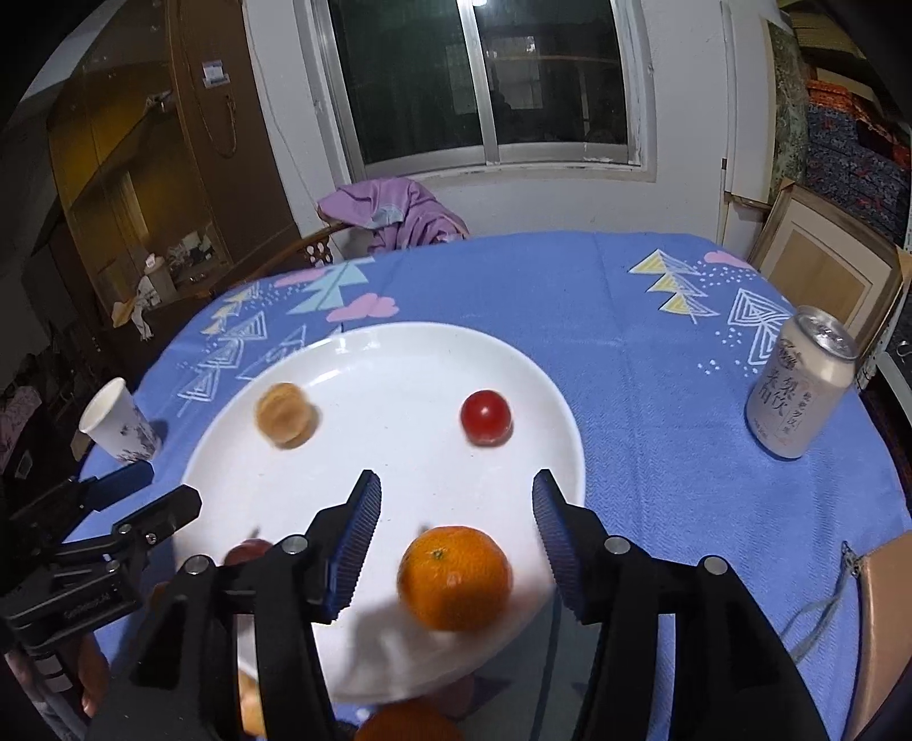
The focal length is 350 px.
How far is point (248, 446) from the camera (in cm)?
23.2
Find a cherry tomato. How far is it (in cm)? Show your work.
Location: (486, 418)
Edges: (483, 390), (488, 446)
Size in the image = √((488 − 483)² + (446 − 390)²) = 56 px
True size ≈ 3.3 cm
Depth = focal length × true size ÷ size in the image = 350 × 3.3 ÷ 56 = 20.6 cm
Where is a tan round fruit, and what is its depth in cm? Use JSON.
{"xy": [285, 422], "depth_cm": 21.5}
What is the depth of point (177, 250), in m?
1.182
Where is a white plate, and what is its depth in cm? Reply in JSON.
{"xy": [399, 365], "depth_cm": 26.8}
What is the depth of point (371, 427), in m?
0.238
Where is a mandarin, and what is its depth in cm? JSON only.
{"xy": [455, 577], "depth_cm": 11.8}
